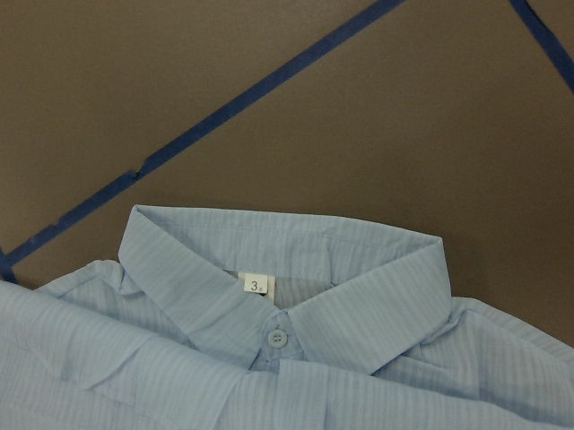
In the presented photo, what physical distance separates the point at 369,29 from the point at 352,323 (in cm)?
18.8

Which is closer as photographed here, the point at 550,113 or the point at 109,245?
the point at 550,113

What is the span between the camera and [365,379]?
25.8 cm

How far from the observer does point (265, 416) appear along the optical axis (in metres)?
0.26

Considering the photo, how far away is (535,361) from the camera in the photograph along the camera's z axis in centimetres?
24.4

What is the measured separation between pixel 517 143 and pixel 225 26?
20.0cm

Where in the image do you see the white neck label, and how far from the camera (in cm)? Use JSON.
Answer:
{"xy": [255, 283], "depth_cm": 27.4}

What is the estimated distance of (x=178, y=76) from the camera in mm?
284

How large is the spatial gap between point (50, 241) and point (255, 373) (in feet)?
0.57

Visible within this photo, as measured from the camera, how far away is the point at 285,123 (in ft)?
0.89

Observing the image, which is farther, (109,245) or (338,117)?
(109,245)

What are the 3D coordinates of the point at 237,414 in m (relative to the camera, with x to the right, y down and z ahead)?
(-0.032, 0.128, 0.264)

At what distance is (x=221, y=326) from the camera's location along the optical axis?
27.8 cm

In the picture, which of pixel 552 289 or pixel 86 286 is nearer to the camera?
pixel 552 289

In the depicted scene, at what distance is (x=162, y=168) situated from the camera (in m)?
0.28

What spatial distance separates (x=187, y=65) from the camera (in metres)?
0.28

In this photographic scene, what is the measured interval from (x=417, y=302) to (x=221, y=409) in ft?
0.47

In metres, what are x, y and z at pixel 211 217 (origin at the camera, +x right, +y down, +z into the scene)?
(-0.051, 0.002, 0.276)
